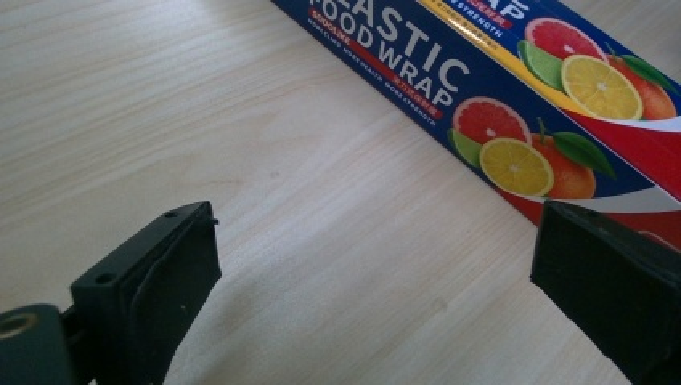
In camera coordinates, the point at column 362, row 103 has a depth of 17 cm.
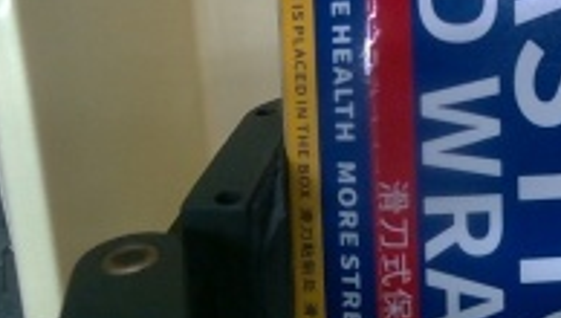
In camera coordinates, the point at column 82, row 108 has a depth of 20 cm.
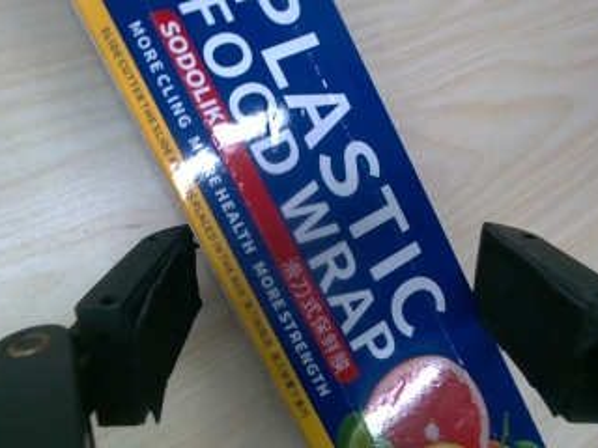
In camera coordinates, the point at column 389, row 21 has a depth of 15 cm.
